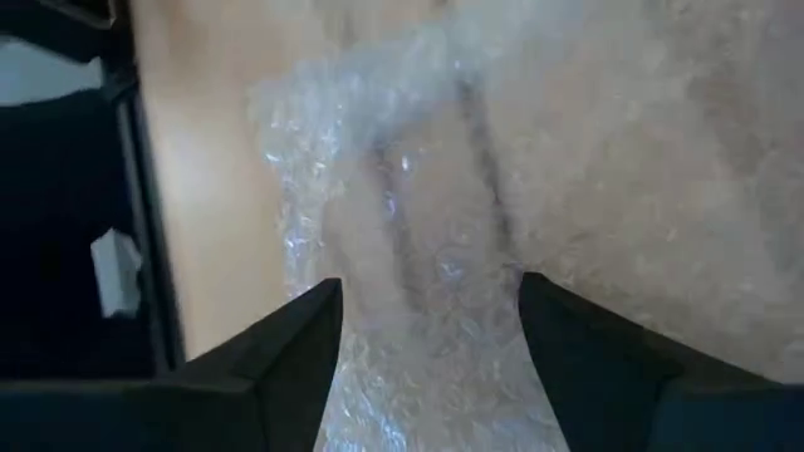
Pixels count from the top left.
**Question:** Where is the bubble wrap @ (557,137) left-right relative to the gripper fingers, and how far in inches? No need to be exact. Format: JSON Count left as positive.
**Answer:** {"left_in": -1}

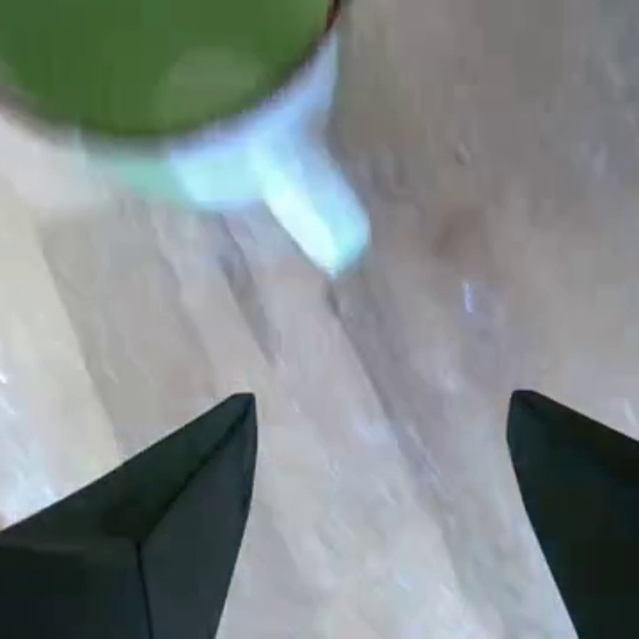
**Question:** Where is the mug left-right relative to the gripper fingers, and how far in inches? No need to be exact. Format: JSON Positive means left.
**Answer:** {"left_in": 2}

